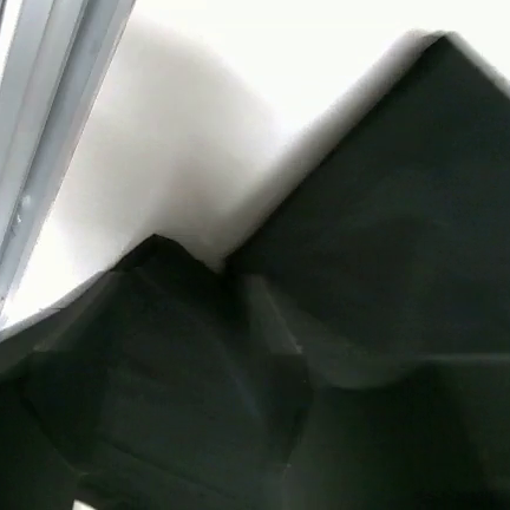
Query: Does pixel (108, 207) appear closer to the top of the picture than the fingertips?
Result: yes
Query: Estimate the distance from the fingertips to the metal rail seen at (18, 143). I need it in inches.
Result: 3.7
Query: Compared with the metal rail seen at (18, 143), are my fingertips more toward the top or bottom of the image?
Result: bottom
